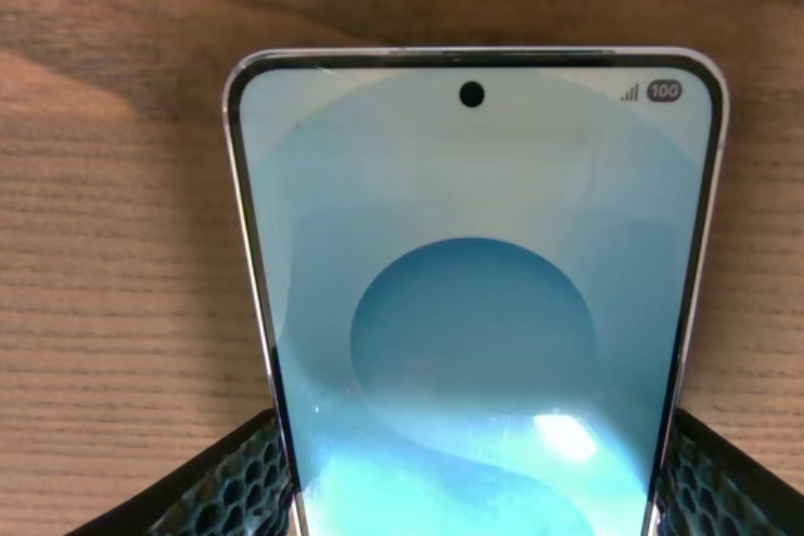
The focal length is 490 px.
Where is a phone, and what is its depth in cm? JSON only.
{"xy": [474, 183], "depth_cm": 7.1}
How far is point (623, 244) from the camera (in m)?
0.074
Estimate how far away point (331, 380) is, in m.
0.084
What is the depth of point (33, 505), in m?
0.103
